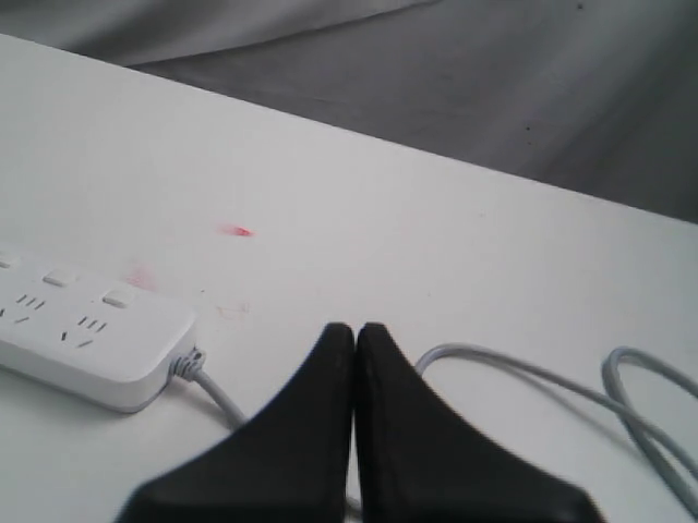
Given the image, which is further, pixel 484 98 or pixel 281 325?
pixel 484 98

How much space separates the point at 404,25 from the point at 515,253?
74.8 centimetres

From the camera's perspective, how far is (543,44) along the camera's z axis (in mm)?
1088

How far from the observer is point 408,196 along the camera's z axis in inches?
23.14

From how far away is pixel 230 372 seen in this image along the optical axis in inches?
13.75

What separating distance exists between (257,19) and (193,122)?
639mm

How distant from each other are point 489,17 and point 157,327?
0.99m

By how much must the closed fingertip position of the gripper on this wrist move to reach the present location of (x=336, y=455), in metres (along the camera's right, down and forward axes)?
(-0.003, -0.007, -0.054)

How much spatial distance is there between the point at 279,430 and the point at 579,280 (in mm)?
493

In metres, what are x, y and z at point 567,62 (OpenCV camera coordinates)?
(0.445, -0.355, 1.096)

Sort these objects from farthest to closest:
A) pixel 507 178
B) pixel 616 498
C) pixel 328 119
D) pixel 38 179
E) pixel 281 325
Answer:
1. pixel 328 119
2. pixel 507 178
3. pixel 38 179
4. pixel 281 325
5. pixel 616 498

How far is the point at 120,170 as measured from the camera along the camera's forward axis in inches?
20.78

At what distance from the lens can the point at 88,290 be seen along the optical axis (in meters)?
0.34

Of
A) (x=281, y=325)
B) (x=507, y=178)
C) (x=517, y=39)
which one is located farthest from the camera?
(x=517, y=39)

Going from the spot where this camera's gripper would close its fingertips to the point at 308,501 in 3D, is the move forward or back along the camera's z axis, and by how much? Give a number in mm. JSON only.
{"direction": "back", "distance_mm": 68}

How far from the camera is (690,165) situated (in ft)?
3.73

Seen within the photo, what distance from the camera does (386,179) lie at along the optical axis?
613mm

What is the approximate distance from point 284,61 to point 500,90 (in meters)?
0.48

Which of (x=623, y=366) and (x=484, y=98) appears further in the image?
(x=484, y=98)

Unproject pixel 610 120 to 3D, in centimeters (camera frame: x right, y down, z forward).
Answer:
(54.9, -24.6, 113.4)

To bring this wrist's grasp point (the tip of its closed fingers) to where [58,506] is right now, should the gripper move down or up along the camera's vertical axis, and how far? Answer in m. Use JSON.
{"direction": "down", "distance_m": 0.098}

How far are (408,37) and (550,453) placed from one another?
0.96 m

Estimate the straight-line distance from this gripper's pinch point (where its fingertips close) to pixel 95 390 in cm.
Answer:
23.6

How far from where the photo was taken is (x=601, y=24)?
105.0 cm

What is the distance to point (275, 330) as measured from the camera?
0.39 meters

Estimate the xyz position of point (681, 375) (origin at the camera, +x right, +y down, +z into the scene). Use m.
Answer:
(0.257, 0.106, 0.419)

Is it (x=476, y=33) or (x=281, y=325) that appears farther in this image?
(x=476, y=33)
